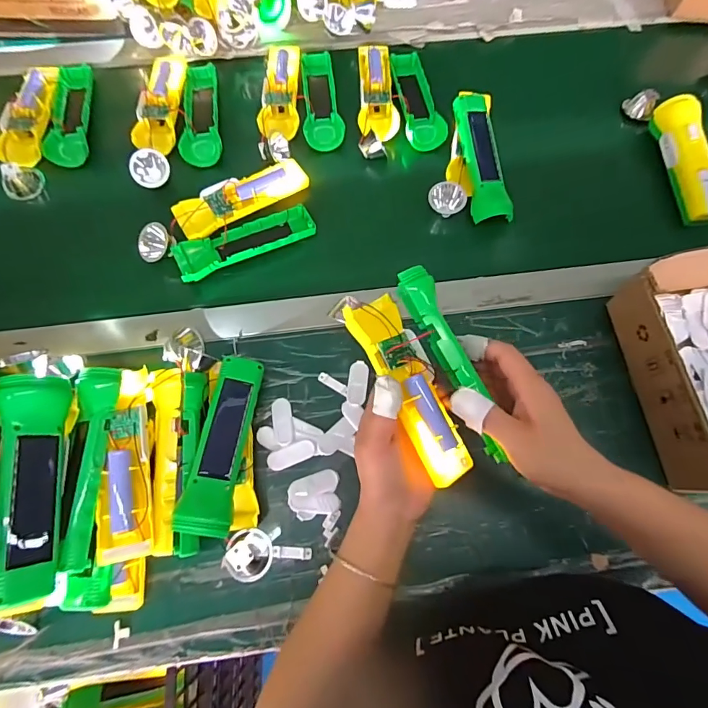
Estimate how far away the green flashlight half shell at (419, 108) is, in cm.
58.0
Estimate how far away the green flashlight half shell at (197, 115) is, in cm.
57.6
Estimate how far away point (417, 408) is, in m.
0.33
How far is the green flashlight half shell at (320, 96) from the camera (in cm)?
57.5
